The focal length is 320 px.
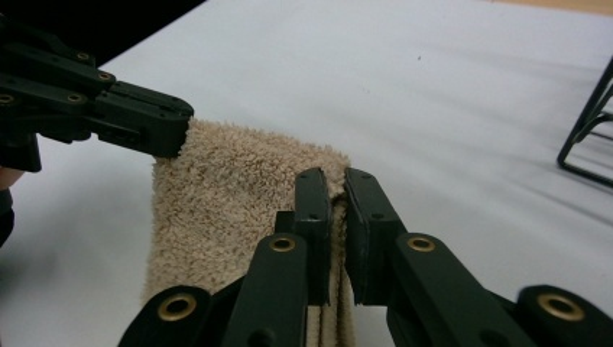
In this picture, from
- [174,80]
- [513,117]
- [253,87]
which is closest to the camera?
[513,117]

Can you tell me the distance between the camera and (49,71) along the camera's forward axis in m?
0.152

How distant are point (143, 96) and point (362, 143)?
0.515ft

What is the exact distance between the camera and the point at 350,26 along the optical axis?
1.192 feet

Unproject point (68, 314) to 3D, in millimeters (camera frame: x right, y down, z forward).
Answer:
(-165, 98, 216)

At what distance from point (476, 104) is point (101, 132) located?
252 millimetres

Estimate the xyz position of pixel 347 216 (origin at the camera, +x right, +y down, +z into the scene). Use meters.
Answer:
(0.012, 0.012, 0.090)

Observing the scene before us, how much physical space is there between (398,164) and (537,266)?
3.99 inches

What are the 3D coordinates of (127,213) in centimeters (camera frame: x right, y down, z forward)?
(-15.0, 3.4, 26.3)

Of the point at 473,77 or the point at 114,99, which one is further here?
the point at 473,77

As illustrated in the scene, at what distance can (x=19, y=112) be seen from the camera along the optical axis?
0.123 m

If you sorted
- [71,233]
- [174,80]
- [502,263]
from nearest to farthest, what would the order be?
[502,263], [71,233], [174,80]

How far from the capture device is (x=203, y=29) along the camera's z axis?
458 mm

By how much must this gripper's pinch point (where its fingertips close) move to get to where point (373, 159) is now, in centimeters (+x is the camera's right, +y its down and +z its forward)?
(4.2, -1.7, 12.4)

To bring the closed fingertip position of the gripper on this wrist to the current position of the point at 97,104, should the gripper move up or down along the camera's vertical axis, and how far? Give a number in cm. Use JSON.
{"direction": "up", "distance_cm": 3.7}

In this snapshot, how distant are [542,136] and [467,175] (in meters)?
0.061

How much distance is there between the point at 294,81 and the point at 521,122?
0.663ft

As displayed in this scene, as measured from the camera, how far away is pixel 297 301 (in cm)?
5.2

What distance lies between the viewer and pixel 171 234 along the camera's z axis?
166 mm

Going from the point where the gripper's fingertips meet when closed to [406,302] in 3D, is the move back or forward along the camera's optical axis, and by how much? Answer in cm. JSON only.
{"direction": "back", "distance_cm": 4.6}

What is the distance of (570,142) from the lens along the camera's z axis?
17.9cm

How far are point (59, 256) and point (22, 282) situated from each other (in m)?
0.030

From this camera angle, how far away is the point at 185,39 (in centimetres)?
45.1

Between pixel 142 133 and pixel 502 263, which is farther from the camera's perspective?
pixel 502 263

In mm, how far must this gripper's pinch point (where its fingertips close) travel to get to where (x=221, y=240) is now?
70

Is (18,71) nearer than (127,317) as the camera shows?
Yes

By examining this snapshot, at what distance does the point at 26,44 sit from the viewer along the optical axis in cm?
16.0
